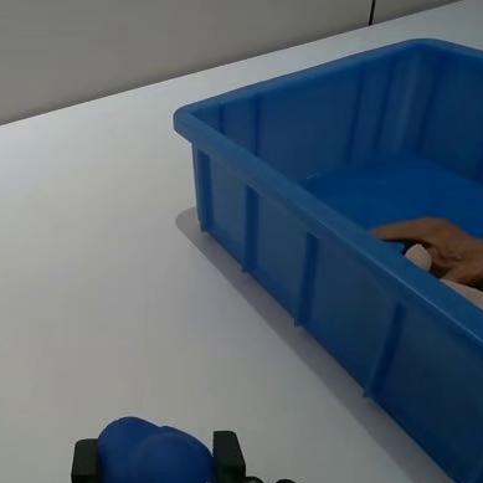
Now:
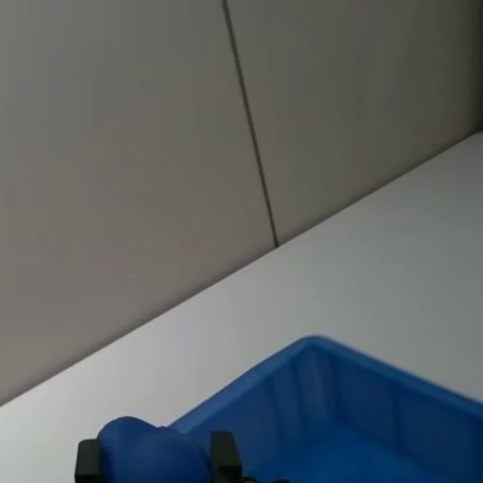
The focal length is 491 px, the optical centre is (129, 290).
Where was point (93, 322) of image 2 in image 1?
[152, 53]
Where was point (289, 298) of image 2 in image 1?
hidden
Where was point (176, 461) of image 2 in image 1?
on the gripper
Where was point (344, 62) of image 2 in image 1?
out of view
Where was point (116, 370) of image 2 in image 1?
[167, 102]
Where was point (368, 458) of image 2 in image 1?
[436, 186]
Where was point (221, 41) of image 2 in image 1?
out of view
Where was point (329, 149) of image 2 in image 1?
out of view
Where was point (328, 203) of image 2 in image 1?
out of view
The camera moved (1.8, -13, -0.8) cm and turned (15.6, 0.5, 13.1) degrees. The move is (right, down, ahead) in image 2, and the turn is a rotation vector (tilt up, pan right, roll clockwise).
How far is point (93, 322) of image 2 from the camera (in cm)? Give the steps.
In image 1: (152, 53)
Lens distortion: small
Corrected for the turn = (152, 53) rotated by (-15.6, -0.5, -13.1) degrees = (111, 202)
Disparity in y = 202 − 322 = -120 px
Pixels from centre = 202 − 290 = -88 px
Depth = (focal length × move down − pixels from centre × move ahead) ÷ disparity = (491 × (-13) − (-88) × (-0.8)) ÷ (-120) = (-6383 − 70.4) ÷ (-120) = -6453.4 ÷ (-120) = 53.8 cm
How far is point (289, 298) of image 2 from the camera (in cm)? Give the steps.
In image 1: hidden, so can't triangulate
Depth by eye ≈ 51.6 cm
